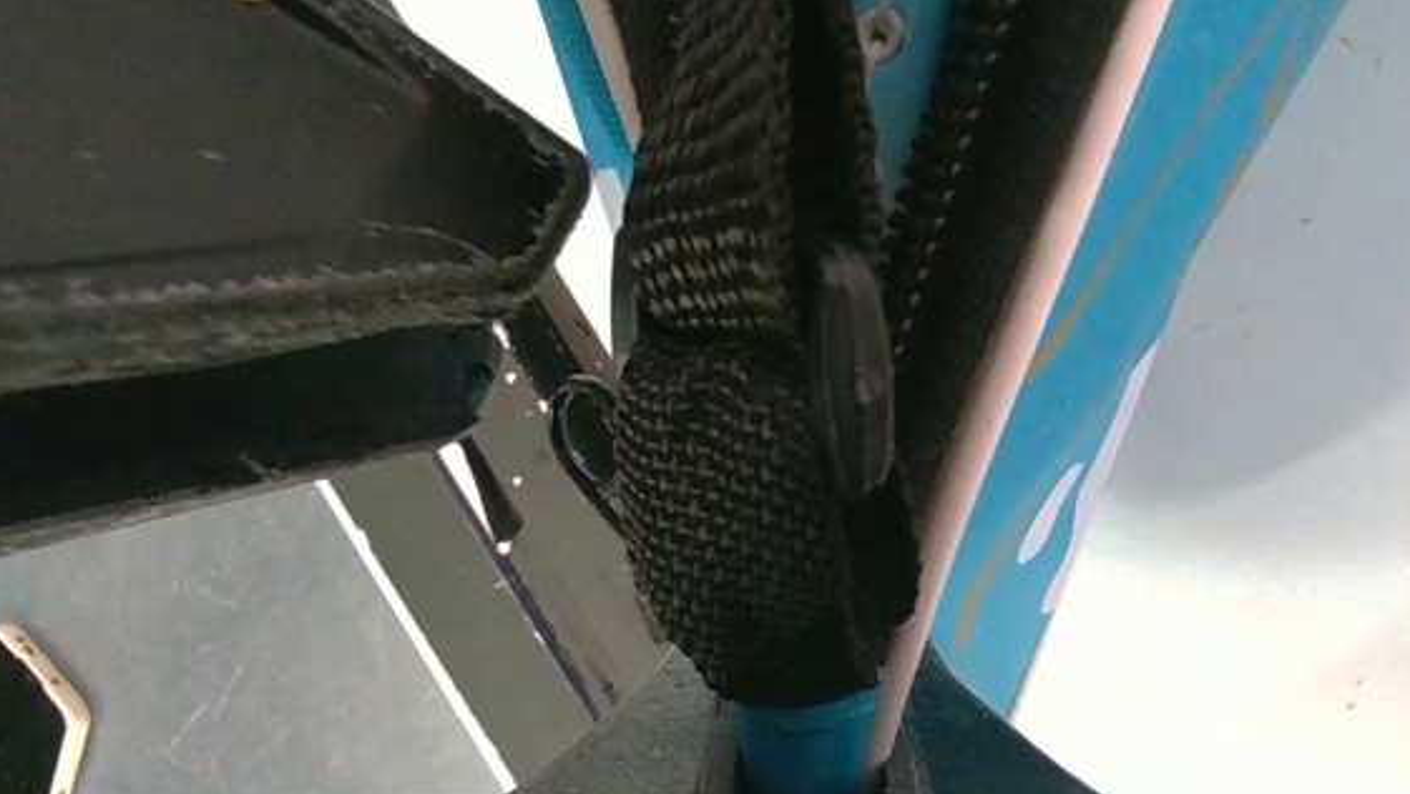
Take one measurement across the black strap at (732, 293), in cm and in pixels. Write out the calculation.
Real size ~ 1.6 cm
Edges: (637, 303), (873, 279)
Size in the image = sqrt((873 - 637)**2 + (303 - 279)**2) = 237 px
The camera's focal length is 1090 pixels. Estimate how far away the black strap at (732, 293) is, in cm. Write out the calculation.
Depth = focal length * real size / size in the image = 1090 * 1.6 / 237 = 7.4 cm
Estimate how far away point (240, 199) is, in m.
0.06
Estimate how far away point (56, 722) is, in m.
0.58
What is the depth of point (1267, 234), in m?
0.27
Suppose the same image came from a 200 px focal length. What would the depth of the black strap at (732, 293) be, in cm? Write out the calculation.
Depth = focal length * real size / size in the image = 200 * 1.6 / 237 = 1.4 cm
